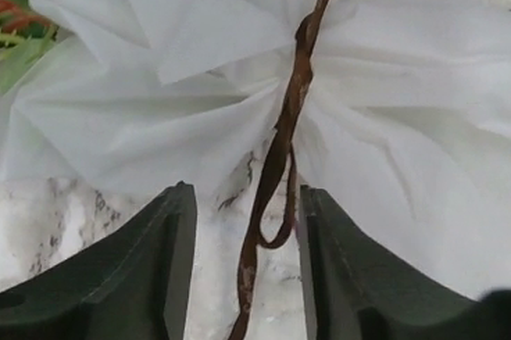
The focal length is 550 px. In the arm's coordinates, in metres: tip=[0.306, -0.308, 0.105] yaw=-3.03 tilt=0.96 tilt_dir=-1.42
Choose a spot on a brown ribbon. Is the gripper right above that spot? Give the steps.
Brown ribbon: pixel (281, 154)
Where the gripper would land: (264, 195)
Error right in the picture ≈ 0.007 m
Error up in the picture ≈ 0.016 m
Picture right, in the arm's axes = (cos(yaw), sin(yaw)) = (cos(-3.03), sin(-3.03)) = (-0.994, -0.111)
Picture up, in the arm's axes = (-sin(yaw), cos(yaw)) = (0.111, -0.994)
Move = error right × picture right + error up × picture up = 0.007 × (-0.994, -0.111) + 0.016 × (0.111, -0.994) = (-0.005, -0.017) m
Goal = tip + move = (0.306, -0.308) + (-0.005, -0.017) = (0.301, -0.325) m
Distance to move = √((-0.005)² + (-0.017)²) = 0.018 m
Lined up (within 0.02 m)? 0.018 < 0.02, so yes
